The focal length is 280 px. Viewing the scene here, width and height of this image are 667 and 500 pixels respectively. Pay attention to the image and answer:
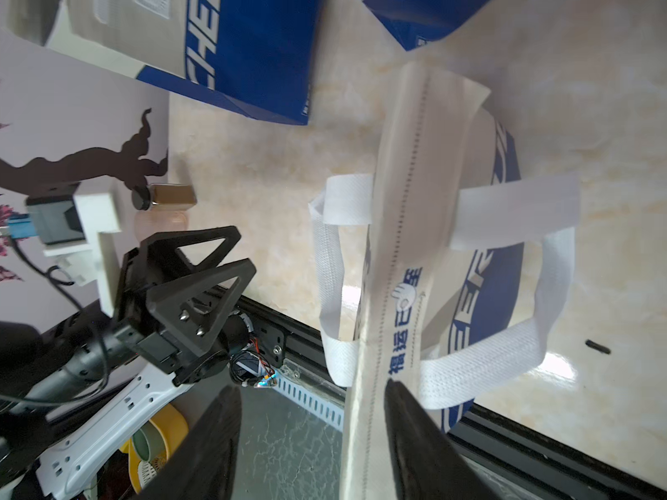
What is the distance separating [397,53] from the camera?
1.158 ft

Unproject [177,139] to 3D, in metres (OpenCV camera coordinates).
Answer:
(-0.337, -0.222, 0.570)

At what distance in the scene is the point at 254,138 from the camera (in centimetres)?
47.5

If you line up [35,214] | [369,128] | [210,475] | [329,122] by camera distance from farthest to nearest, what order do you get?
[329,122], [369,128], [35,214], [210,475]

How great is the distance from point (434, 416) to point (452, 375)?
1.43 inches

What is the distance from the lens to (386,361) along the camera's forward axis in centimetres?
13.2

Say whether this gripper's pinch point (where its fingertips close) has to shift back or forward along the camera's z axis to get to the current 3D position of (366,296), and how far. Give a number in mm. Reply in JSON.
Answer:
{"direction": "forward", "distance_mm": 26}

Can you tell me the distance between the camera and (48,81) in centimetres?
42.7

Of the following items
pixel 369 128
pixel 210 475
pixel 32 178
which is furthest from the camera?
pixel 32 178

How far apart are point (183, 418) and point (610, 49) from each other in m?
0.883

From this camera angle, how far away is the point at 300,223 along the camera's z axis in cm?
45.6

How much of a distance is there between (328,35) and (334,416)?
1.747 ft

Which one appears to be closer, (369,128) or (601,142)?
(601,142)

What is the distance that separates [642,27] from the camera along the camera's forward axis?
0.264 metres

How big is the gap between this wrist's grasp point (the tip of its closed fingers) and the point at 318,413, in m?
0.423

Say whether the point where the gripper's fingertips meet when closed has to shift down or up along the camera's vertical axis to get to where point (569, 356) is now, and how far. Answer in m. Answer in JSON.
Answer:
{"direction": "down", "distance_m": 0.056}

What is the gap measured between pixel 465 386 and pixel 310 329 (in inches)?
13.91

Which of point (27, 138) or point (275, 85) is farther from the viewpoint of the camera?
point (27, 138)

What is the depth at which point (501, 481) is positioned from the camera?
0.363 meters

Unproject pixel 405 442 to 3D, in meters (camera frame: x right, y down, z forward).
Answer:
(0.019, 0.049, 0.080)

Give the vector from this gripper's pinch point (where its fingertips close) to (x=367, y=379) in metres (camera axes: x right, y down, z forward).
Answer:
(0.022, 0.006, 0.033)

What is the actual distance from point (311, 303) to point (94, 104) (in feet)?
1.761

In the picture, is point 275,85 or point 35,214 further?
point 275,85

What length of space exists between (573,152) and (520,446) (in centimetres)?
31.1

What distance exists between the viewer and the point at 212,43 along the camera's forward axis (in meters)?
0.265

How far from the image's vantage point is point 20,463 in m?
0.212

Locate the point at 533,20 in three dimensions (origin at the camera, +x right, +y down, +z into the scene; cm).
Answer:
(20.0, -21.6, 29.4)
